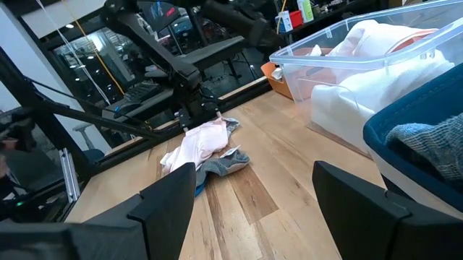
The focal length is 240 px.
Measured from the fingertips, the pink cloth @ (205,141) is 16.0 inches away.
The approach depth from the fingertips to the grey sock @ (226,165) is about 10.6 inches.
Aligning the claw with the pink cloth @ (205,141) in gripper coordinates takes 3.1 inches to the left and 5.8 inches down.
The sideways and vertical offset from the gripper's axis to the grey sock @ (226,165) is 1.2 inches to the left and 5.8 inches down.
